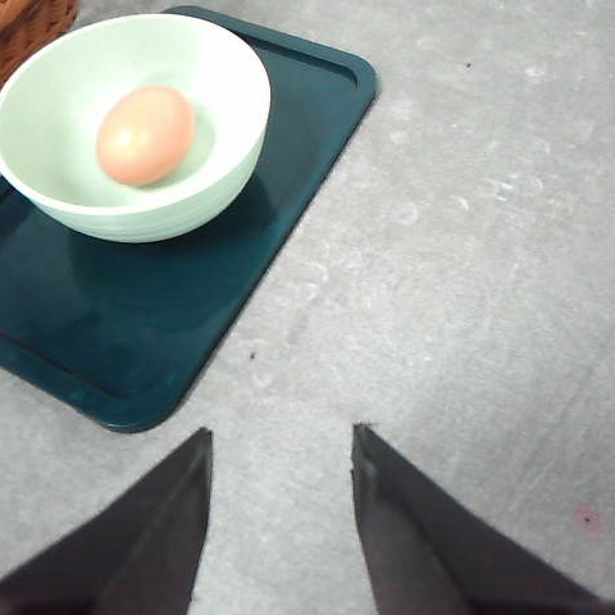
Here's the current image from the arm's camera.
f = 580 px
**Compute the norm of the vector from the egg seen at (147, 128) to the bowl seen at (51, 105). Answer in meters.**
0.052 meters

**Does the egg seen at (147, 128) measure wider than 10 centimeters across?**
no

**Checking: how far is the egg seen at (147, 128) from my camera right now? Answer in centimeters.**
29.5 centimeters

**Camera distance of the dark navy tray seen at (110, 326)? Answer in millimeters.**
284 millimeters

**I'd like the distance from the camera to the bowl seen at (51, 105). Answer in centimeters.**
29.8 centimeters

